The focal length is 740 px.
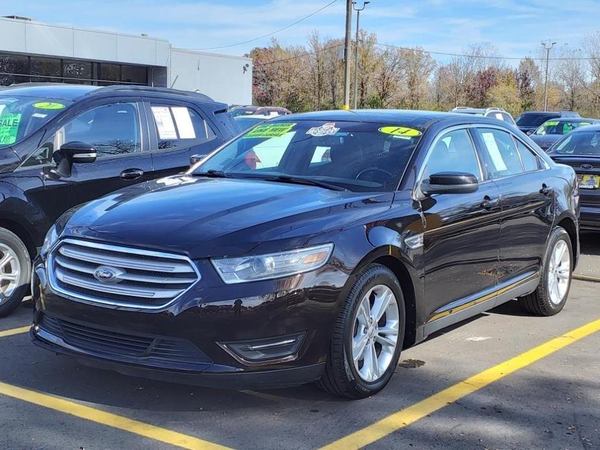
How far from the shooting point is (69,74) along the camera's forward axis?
3406 cm

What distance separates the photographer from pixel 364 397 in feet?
13.6

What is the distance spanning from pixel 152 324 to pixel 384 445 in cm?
127

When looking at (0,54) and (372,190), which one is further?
(0,54)

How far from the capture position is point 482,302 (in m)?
5.24

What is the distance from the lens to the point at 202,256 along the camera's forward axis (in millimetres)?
3643

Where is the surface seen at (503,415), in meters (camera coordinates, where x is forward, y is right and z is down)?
(4.00, 1.09, 1.03)

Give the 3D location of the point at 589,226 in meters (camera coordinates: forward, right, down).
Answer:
(9.19, 3.59, 0.02)

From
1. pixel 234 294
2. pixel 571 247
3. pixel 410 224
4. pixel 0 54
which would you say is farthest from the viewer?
pixel 0 54

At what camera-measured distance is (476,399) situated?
167 inches

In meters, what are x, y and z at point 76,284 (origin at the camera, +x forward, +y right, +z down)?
(3.86, -1.16, 0.31)

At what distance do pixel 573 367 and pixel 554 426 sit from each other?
1.12 m

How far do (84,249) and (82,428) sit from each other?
2.99 feet

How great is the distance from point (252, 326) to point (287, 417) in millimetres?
594

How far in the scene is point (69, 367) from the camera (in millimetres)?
4527

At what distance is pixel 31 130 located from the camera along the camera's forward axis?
19.5 ft

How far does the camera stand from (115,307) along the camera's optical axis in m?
3.68

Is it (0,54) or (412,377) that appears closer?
(412,377)

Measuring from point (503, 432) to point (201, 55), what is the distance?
3718cm

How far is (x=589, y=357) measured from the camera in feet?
16.8

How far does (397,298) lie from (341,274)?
63 centimetres

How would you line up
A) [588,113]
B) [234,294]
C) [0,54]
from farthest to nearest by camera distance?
[588,113] → [0,54] → [234,294]

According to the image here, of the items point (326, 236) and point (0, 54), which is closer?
point (326, 236)
